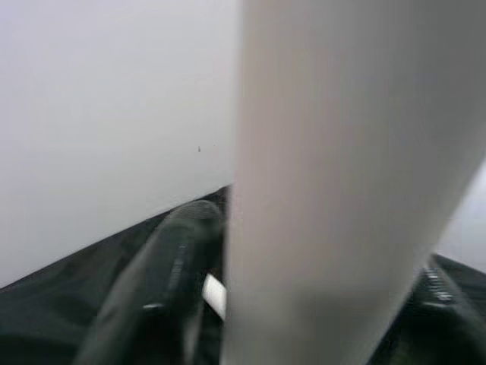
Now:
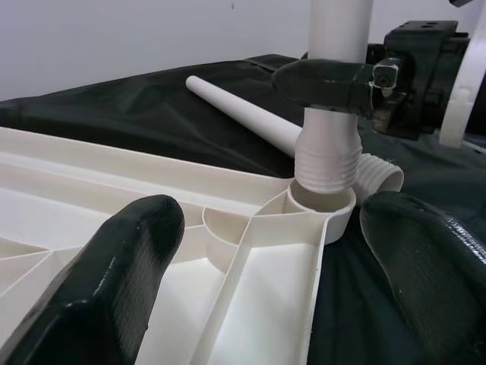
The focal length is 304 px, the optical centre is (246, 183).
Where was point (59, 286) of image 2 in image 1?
on the gripper
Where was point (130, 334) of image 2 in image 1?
on the gripper
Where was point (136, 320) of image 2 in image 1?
on the gripper
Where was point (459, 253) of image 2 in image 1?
on the gripper
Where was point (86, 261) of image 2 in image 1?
on the gripper
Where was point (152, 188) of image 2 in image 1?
out of view
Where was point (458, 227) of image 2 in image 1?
on the gripper
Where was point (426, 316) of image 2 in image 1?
on the gripper
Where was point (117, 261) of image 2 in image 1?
on the gripper
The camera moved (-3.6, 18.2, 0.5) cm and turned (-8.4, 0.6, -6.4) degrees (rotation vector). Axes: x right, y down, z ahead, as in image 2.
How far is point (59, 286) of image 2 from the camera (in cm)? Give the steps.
Same point in image 1: it moves with the camera, so can't triangulate
Depth by eye ~ 5.7 cm
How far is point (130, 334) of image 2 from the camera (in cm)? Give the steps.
Same point in image 1: it moves with the camera, so can't triangulate
Depth by eye ~ 6.5 cm
